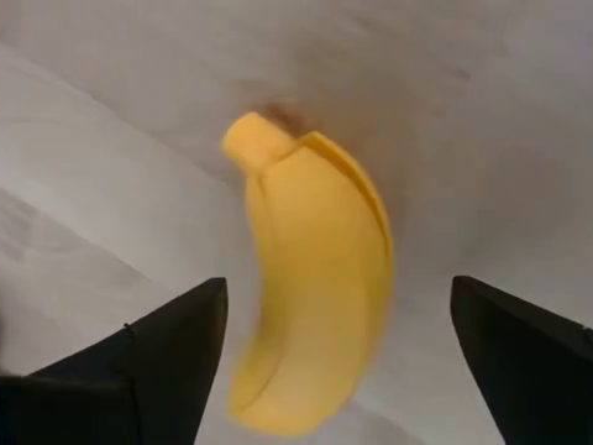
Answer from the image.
Q1. Checking: how far is the spot at x=269, y=173 from my camera right now?
[1] 6 inches
[2] 3 inches
A1. 2

Q2. Estimate the distance between the camera and the spot at x=404, y=216.
[1] 3 inches
[2] 4 inches
A2. 2

Q3. Does the spot at x=62, y=317 appear deeper in the image than the spot at x=357, y=330?
[1] Yes
[2] No
A3. 1

Q4. Estimate the real-world distance between the spot at x=89, y=215 and the spot at x=62, y=317.
[1] 7 inches
[2] 3 inches
[3] 2 inches
[4] 5 inches
A4. 3

Q5. Would you say the spot at x=582, y=293 sits under 2.3 inches away from the camera?
[1] No
[2] Yes
A5. 1

Q6. Which of the spot at x=570, y=84 and the spot at x=89, y=215 is at the front, depth-wise?
[1] the spot at x=89, y=215
[2] the spot at x=570, y=84
A6. 2

